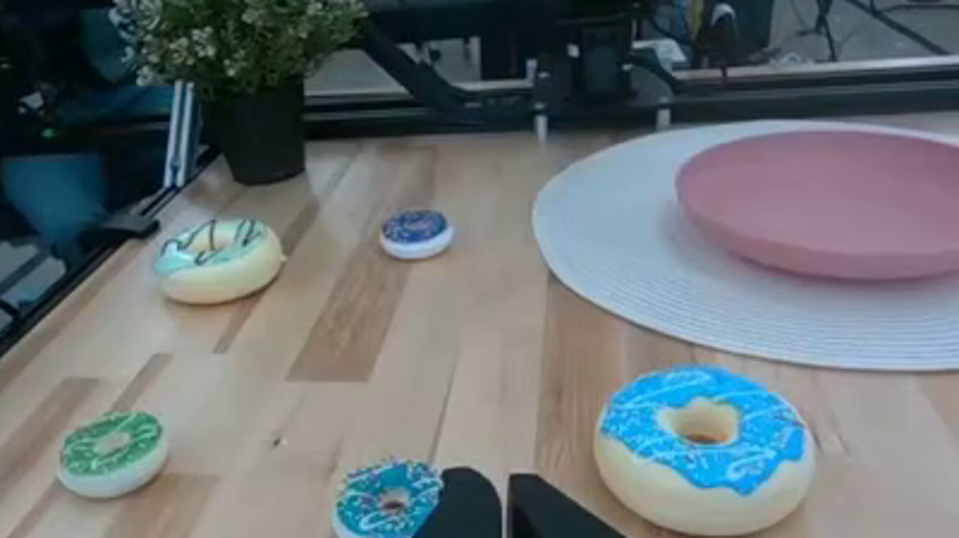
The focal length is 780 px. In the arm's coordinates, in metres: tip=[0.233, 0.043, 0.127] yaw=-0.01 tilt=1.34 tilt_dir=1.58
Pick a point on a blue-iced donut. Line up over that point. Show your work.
Blue-iced donut: at (666, 462)
Spot straight below the gripper: below the picture
Error right in the picture ≈ 0.071 m
Error up in the picture ≈ 0.140 m
Picture right, in the arm's axes = (cos(yaw), sin(yaw)) = (cos(-0.01), sin(-0.01)) = (1.000, -0.010)
Picture up, in the arm's axes = (-sin(yaw), cos(yaw)) = (0.010, 1.000)
Move = error right * picture right + error up * picture up = 0.071 * (1.000, -0.010) + 0.140 * (0.010, 1.000) = (0.072, 0.139) m
New position = tip + move = (0.233, 0.043) + (0.072, 0.139) = (0.305, 0.182) m
Distance to move = sqrt(0.072^2 + 0.139^2) = 0.157 m
Lined up before moving (within 0.02 m)? 0.157 >= 0.02, so no
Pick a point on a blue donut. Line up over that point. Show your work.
Blue donut: at (740, 462)
Spot straight below the gripper: below the picture
Error right in the picture ≈ 0.097 m
Error up in the picture ≈ 0.137 m
Picture right, in the arm's axes = (cos(yaw), sin(yaw)) = (cos(-0.01), sin(-0.01)) = (1.000, -0.010)
Picture up, in the arm's axes = (-sin(yaw), cos(yaw)) = (0.010, 1.000)
Move = error right * picture right + error up * picture up = 0.097 * (1.000, -0.010) + 0.137 * (0.010, 1.000) = (0.098, 0.136) m
New position = tip + move = (0.233, 0.043) + (0.098, 0.136) = (0.331, 0.179) m
Distance to move = sqrt(0.098^2 + 0.136^2) = 0.168 m
Lined up before moving (within 0.02 m)? 0.168 >= 0.02, so no
